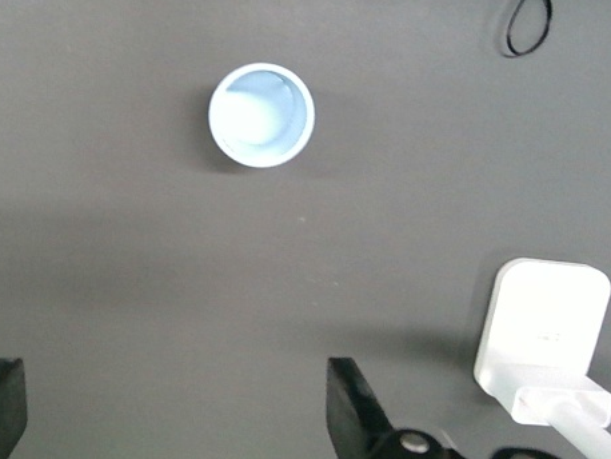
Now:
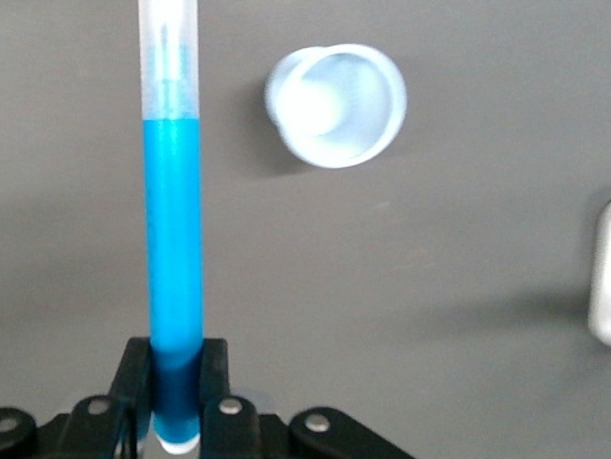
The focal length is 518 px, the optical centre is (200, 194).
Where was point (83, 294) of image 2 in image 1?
[28, 237]
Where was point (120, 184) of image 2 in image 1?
[80, 149]
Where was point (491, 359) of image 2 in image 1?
[378, 385]
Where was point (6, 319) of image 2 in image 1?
out of view
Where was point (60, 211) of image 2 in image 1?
[24, 160]
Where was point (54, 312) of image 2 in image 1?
out of view
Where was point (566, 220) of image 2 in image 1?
[464, 272]
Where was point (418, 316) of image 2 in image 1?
[317, 329]
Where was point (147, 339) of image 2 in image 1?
on the gripper
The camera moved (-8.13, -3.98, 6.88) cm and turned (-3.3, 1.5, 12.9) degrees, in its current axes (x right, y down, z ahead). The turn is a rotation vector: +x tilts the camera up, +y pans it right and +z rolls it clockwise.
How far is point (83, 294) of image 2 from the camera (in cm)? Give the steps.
Same point in image 1: (28, 237)
Lens distortion: small
Corrected for the turn = (28, 237) rotated by (3.3, -1.5, -12.9) degrees = (25, 246)
Parallax in x = 25 - 83 = -58 px
Pixels from centre = 25 - 200 = -175 px
Depth = (focal length * move right - pixels from centre * move ahead) / parallax = (518 * (-8.13) - (-175) * 6.88) / (-58) = (-4211.34 - (-1204)) / (-58) = -3007.34 / (-58) = 51.9 cm
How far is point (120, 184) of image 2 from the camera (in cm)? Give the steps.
Same point in image 1: (80, 149)
Lens distortion: small
Corrected for the turn = (80, 149) rotated by (3.3, -1.5, -12.9) degrees = (55, 148)
Parallax in x = 55 - 120 = -65 px
Pixels from centre = 55 - 200 = -145 px
Depth = (focal length * move right - pixels from centre * move ahead) / parallax = (518 * (-8.13) - (-145) * 6.88) / (-65) = (-4211.34 - (-997.6)) / (-65) = -3213.74 / (-65) = 49.4 cm
